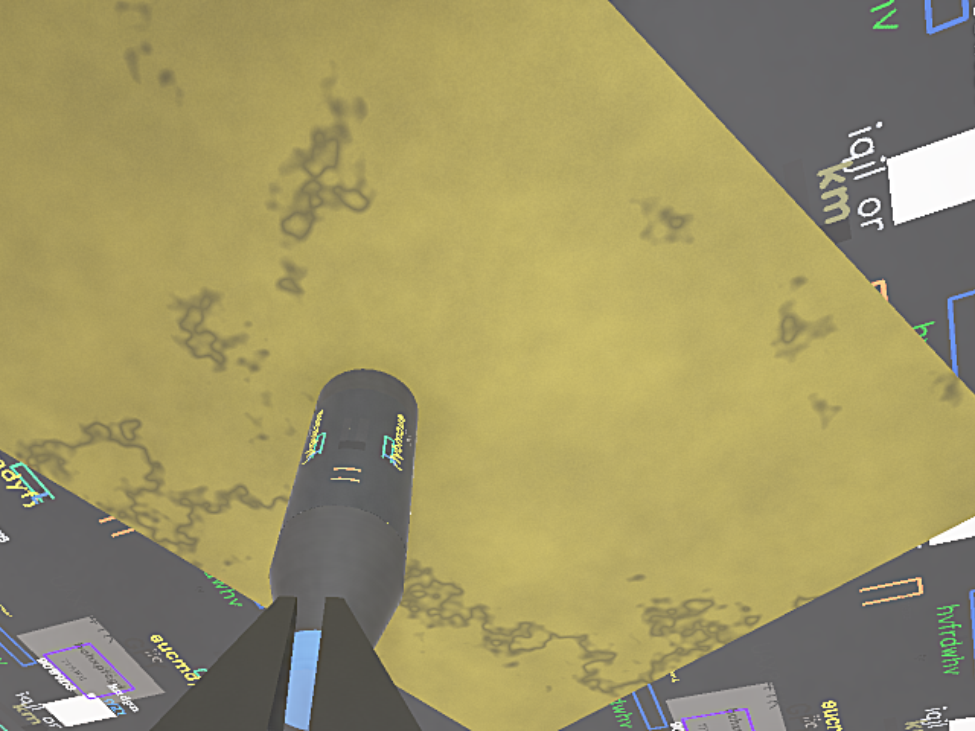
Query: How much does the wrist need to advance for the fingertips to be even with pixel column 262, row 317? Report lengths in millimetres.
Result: ~171 millimetres
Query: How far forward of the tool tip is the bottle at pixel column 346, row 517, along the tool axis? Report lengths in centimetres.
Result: ~8.7 centimetres
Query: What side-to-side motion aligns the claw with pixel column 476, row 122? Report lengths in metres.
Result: Right 0.049 metres
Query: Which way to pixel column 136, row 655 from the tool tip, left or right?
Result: Left
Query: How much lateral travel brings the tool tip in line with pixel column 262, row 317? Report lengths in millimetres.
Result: Left 33 millimetres
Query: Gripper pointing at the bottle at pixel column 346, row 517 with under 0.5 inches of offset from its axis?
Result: Nope
